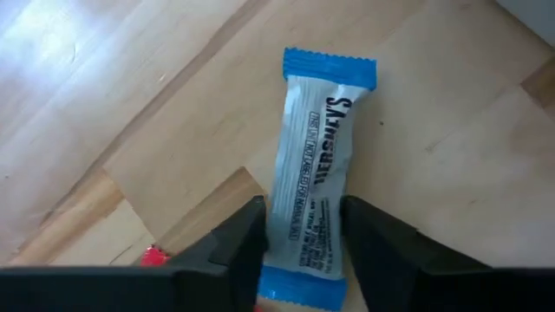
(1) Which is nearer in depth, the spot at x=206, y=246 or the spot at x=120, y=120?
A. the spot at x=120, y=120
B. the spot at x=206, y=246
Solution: B.
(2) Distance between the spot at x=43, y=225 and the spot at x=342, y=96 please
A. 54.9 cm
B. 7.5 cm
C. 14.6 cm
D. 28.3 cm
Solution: C.
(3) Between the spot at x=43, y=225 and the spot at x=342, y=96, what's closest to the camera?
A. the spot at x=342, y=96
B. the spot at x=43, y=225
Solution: A.
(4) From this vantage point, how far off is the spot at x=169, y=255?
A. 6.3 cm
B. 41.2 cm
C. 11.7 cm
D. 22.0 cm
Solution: C.
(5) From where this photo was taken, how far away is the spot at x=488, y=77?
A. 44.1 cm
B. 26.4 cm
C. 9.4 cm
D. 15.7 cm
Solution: C.
